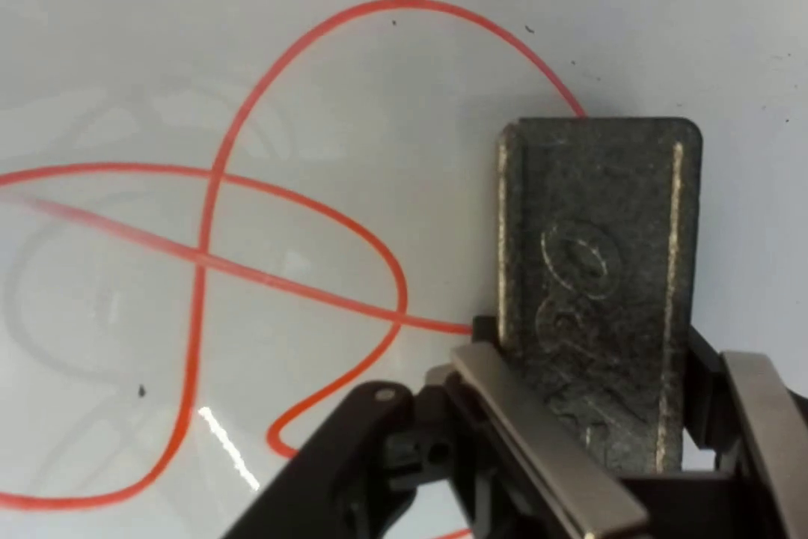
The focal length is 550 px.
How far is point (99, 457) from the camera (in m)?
0.14
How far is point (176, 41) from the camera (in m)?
0.14
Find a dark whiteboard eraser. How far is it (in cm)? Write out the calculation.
Location: (598, 225)
Opposite edges: (497, 292), (691, 295)
Apparent size = sqrt((691 - 497)^2 + (295 - 292)^2) = 194 px
Real size ≈ 4.8 cm
Depth = focal length * real size / apparent size = 550 * 4.8 / 194 = 13.6 cm
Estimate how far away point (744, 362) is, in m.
0.13
